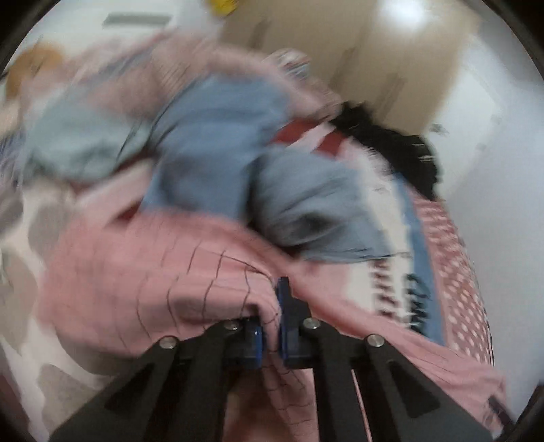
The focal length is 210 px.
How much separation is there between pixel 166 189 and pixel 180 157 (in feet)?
0.15

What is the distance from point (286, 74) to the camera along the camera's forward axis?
1.903 ft

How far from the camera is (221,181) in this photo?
193 millimetres

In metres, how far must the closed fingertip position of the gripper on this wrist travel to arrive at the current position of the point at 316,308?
0.08

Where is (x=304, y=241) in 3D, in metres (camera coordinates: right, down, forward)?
(0.040, 0.014, 0.243)

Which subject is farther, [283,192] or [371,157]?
[371,157]

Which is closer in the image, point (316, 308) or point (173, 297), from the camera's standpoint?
point (173, 297)

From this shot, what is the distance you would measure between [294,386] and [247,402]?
0.07 m

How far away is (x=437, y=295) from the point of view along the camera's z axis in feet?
0.96

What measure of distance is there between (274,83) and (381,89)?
1.73 metres

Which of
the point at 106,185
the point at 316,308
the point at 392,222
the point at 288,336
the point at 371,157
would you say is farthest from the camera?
the point at 371,157

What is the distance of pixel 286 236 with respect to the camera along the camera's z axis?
0.747 feet

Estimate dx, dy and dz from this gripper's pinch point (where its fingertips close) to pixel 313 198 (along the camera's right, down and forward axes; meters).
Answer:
(0.045, -0.067, 0.081)

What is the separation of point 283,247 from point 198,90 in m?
0.24

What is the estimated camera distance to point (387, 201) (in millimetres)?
472

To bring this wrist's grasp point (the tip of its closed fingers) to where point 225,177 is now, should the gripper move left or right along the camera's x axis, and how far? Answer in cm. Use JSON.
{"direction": "left", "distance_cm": 4.3}

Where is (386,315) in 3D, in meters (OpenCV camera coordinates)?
(0.155, 0.116, 0.231)

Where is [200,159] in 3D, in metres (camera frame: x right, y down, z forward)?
(-0.070, -0.070, 0.192)

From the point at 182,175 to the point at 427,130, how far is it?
2.04 m

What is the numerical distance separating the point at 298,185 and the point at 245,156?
61 mm

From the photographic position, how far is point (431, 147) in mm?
658

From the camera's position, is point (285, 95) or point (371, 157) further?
point (371, 157)

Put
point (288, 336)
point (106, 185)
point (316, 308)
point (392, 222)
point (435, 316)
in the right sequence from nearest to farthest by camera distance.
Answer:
1. point (288, 336)
2. point (316, 308)
3. point (106, 185)
4. point (435, 316)
5. point (392, 222)

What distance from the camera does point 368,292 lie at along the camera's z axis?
250 millimetres

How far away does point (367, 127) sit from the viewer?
79.5 cm

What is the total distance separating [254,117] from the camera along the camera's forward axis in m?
0.20

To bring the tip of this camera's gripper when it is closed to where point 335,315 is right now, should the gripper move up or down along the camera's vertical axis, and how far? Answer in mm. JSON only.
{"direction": "down", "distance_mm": 50}
